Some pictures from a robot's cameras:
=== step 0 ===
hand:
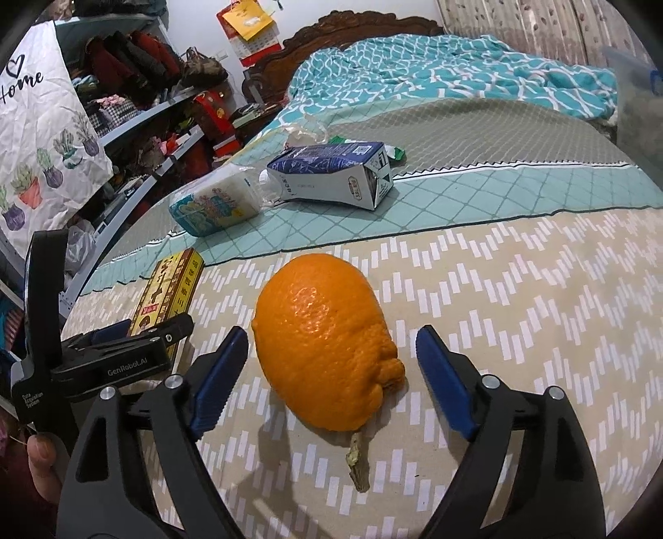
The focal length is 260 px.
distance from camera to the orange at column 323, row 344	9.4 cm
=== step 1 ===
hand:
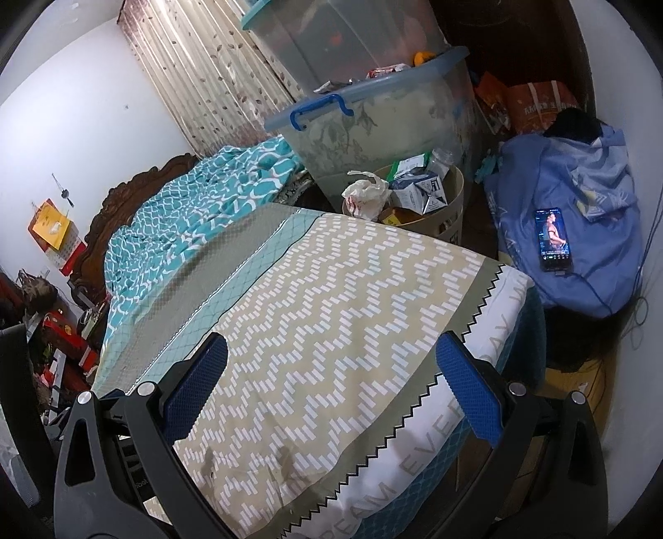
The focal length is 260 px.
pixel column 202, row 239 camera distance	64.5 cm
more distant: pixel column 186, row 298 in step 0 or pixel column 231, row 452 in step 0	pixel column 186, row 298 in step 0
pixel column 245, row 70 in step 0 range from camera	154.1 cm
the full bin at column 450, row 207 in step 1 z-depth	32.0 cm
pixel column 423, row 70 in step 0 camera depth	73.5 cm
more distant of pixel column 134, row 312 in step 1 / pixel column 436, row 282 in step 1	pixel column 134, row 312 in step 1
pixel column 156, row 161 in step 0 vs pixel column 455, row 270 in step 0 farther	pixel column 156, row 161 in step 0
